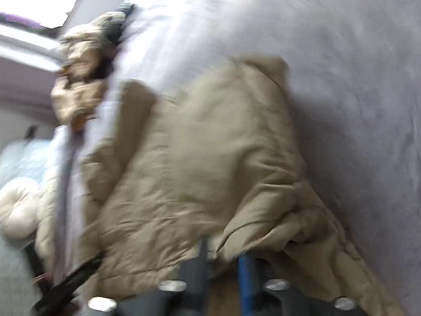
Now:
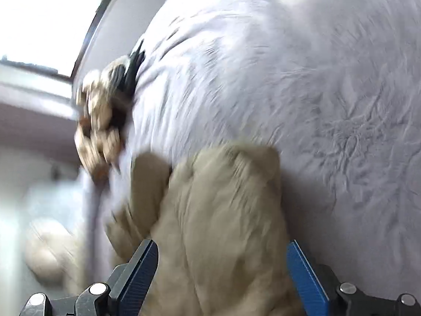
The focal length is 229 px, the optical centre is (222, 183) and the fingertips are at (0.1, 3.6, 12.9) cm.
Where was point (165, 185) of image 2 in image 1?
[147, 116]
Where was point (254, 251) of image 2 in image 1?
[260, 146]
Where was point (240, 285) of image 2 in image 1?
[234, 198]
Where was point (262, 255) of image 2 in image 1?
[271, 151]
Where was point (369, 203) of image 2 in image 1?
[381, 121]
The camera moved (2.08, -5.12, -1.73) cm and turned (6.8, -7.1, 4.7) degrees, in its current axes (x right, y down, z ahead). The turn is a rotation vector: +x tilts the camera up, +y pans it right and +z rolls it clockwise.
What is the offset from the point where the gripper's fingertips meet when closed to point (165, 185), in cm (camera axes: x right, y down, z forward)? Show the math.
In image 1: (147, 116)
Lens distortion: too large to triangulate
Depth by eye ~ 30.5 cm
Right of the camera ~ -7.8 cm
Down from the camera ~ 0.3 cm
Offset = (right, down, depth) - fingertips = (-7.8, 0.3, 30.5) - (0.1, 3.6, 12.9) = (-7.9, -3.3, 17.6) cm
Between the fingers? no
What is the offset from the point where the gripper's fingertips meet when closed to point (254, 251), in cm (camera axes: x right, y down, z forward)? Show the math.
In image 1: (260, 146)
Lens distortion: small
With the camera's turn undone = (260, 146) rotated by (-6.8, 7.1, -4.7) degrees = (287, 169)
Shift in y = 169 - 251 = -82 px
Pixels from centre = 169 - 183 = -14 px
Depth = (focal length * move down - pixels from centre * move ahead) / shift = (229 * (-5.12) - (-14) * (-1.73)) / (-82) = (-1172.48 - 24.22) / (-82) = -1196.7 / (-82) = 14.6 cm
Right of the camera ~ 2.1 cm
Down from the camera ~ 4.5 cm
Offset = (right, down, depth) - fingertips = (2.1, 4.5, 14.6) - (0.1, 3.6, 12.9) = (2.0, 0.9, 1.7) cm
Between the fingers? maybe
